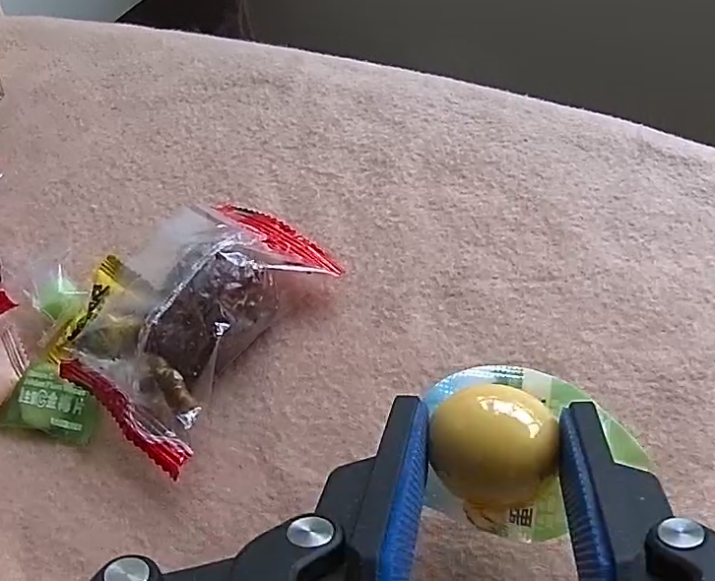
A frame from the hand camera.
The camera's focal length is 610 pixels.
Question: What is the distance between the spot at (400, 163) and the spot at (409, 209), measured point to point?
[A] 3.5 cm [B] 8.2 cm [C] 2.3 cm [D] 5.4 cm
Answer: C

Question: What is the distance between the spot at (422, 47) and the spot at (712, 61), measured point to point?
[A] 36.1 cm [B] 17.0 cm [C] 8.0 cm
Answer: A

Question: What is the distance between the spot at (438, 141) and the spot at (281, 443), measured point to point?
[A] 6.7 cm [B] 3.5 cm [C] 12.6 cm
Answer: C

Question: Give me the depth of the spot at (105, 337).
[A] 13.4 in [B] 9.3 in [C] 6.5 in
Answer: C

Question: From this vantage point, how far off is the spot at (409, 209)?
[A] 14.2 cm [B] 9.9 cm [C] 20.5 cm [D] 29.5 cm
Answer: C

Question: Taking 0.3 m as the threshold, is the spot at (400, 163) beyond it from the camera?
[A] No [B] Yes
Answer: A

